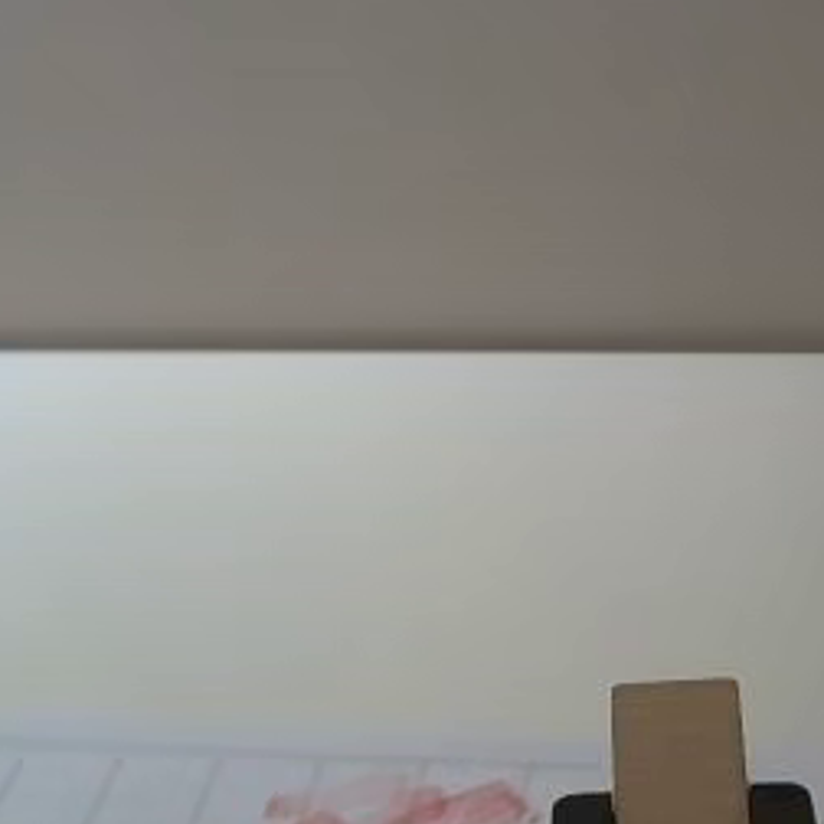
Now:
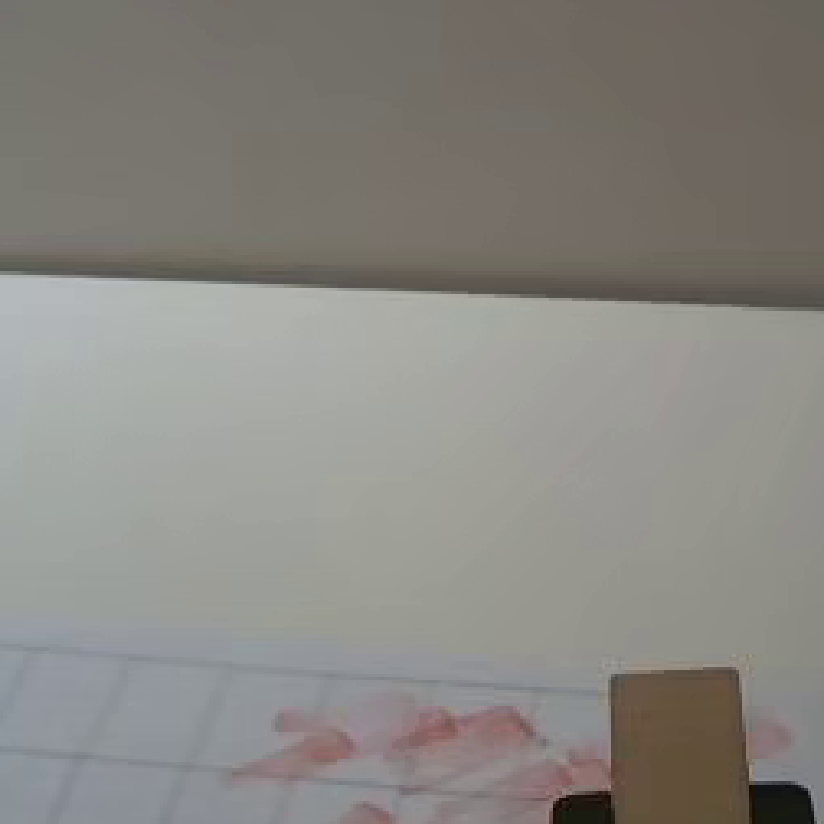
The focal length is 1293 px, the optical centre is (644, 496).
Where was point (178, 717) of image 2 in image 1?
[166, 807]
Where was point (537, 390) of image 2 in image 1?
[520, 459]
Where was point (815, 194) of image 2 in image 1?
[787, 249]
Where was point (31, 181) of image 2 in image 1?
[18, 281]
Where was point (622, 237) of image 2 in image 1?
[600, 302]
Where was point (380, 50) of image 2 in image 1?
[348, 134]
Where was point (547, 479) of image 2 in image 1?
[532, 547]
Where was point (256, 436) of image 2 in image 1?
[243, 520]
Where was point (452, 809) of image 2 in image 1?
out of view
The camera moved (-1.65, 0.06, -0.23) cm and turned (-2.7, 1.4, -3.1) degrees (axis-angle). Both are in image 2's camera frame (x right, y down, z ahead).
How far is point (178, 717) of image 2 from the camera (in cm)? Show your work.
Match in image 1: (166, 807)
Lens distortion: small
Corrected for the turn = (166, 807) rotated by (2.7, -1.4, 3.1) degrees = (120, 719)
Shift in x = 120 - 178 = -58 px
Pixels from centre = 120 - 644 = -524 px
Depth = (focal length · move right - pixels from centre · move ahead) / shift = (1293 · (-1.65) - (-524) · (-0.23)) / (-58) = (-2133.45 - 120.52) / (-58) = -2253.97 / (-58) = 38.9 cm
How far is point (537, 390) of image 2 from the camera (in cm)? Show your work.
Match in image 1: (520, 459)
Lens distortion: small
Corrected for the turn = (520, 459) rotated by (2.7, -1.4, 3.1) degrees = (492, 390)
Shift in x = 492 - 537 = -45 px
Pixels from centre = 492 - 644 = -152 px
Depth = (focal length · move right - pixels from centre · move ahead) / shift = (1293 · (-1.65) - (-152) · (-0.23)) / (-45) = (-2133.45 - 34.96) / (-45) = -2168.41 / (-45) = 48.2 cm
